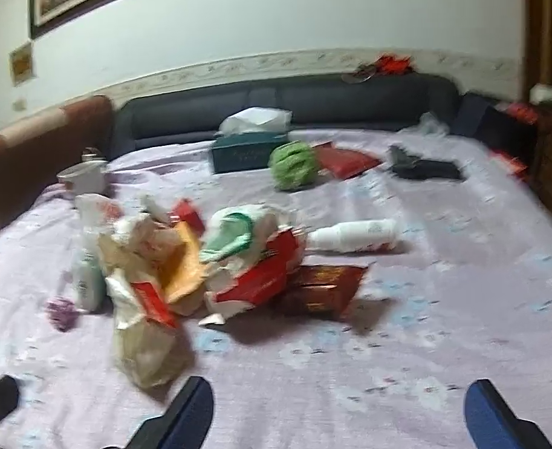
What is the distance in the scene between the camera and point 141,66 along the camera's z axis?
194.9 cm

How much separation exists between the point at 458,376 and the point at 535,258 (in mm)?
186

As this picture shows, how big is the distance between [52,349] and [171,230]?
6.01 inches

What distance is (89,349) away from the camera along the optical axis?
0.877ft

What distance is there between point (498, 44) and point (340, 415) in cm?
190.9

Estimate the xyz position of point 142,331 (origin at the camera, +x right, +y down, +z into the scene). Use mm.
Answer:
(-89, 66, 225)

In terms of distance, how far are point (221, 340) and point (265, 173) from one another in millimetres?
397

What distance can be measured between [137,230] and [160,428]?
9.36 inches

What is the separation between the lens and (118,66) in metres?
1.980

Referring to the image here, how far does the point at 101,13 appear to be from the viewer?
6.079 ft

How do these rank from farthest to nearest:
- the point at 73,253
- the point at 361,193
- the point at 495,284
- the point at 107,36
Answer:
the point at 107,36
the point at 361,193
the point at 73,253
the point at 495,284

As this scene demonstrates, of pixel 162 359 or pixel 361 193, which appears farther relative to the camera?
pixel 361 193

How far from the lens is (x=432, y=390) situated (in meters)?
0.195

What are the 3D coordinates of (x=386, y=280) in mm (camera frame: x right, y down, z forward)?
(95, 48, 308)

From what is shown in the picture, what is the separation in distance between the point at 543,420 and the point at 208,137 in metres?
1.709

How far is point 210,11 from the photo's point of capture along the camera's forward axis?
1.743m

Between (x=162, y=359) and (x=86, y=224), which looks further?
(x=86, y=224)

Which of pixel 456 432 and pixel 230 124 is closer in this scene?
pixel 456 432

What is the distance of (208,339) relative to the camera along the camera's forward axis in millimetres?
266

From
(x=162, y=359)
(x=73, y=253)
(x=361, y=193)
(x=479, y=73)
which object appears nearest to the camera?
(x=162, y=359)

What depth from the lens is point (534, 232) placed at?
350 millimetres

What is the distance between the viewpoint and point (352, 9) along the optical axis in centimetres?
157.9

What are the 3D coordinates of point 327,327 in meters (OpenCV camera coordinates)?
(0.037, 0.075, 0.263)
